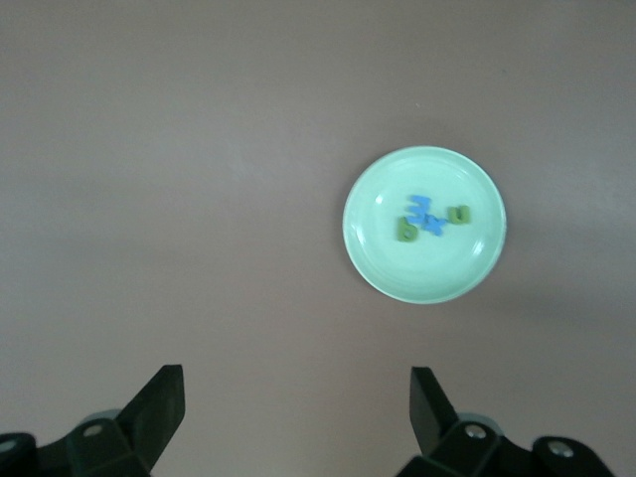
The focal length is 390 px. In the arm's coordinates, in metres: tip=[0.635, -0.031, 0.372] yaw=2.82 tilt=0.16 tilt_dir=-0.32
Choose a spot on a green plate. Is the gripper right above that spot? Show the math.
Green plate: pixel (415, 265)
Where the gripper would land: (354, 266)
Offset right in the image ≈ 0.081 m
Offset up in the image ≈ -0.003 m
Image right, in the arm's axes = (cos(yaw), sin(yaw)) = (cos(2.82), sin(2.82)) = (-0.949, 0.316)
Image up, in the arm's axes = (-sin(yaw), cos(yaw)) = (-0.316, -0.949)
Move = offset right × image right + offset up × image up = 0.081 × (-0.949, 0.316) + (-0.003) × (-0.316, -0.949) = (-0.076, 0.028) m
Target = tip + move = (0.635, -0.031) + (-0.076, 0.028) = (0.559, -0.003) m
Distance to move = √((-0.076)² + 0.028²) = 0.081 m
Lined up (within 0.02 m)? 0.081 ≥ 0.02, so no
